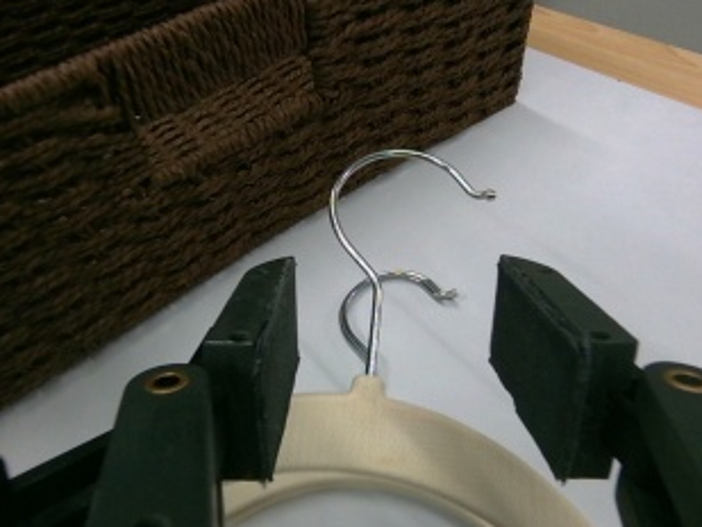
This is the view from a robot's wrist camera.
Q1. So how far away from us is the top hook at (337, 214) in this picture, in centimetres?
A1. 27.2

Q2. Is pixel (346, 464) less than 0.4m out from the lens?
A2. Yes

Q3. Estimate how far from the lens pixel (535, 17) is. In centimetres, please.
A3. 42.2

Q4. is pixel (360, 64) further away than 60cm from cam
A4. No

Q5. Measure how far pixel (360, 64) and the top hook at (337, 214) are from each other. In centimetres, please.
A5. 8.0

